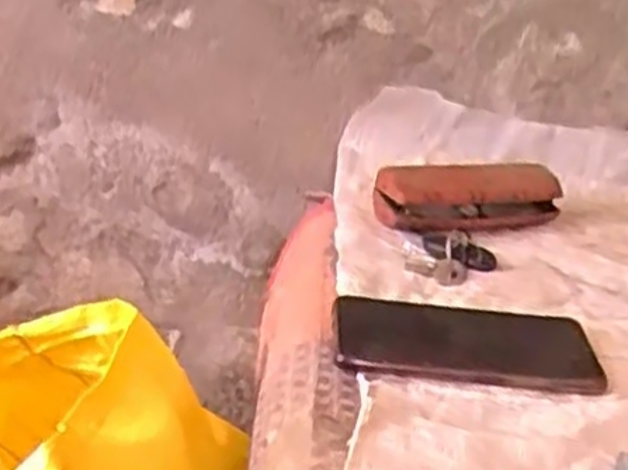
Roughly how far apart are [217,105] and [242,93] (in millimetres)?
27

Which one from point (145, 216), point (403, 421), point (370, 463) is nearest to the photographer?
point (370, 463)

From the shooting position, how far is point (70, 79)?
0.806 metres

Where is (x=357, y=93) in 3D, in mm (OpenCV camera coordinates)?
(38, -123, 796)

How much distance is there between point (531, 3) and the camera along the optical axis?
73.8 cm

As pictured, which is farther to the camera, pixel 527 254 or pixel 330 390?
pixel 527 254

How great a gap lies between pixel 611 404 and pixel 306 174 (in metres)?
0.381

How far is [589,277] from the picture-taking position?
2.281 ft

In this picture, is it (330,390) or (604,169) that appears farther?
(604,169)

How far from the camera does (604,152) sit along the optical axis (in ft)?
2.711

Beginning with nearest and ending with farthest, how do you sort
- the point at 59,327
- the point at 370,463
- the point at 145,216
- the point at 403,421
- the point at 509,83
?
the point at 370,463 < the point at 403,421 < the point at 59,327 < the point at 509,83 < the point at 145,216

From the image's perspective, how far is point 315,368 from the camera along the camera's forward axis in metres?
0.550

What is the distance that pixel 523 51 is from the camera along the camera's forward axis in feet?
2.486

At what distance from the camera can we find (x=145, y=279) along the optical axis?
0.899m

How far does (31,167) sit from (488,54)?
419 millimetres

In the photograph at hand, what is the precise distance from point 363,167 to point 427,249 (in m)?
0.133

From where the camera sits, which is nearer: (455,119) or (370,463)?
(370,463)

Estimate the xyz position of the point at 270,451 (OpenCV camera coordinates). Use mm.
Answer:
(-23, 117, 504)

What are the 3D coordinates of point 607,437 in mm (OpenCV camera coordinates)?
(161, 111, 498)

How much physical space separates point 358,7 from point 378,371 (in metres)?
0.342

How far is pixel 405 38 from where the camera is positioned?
760mm

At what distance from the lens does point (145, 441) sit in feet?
1.960

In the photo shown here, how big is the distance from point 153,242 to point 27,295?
0.137 metres
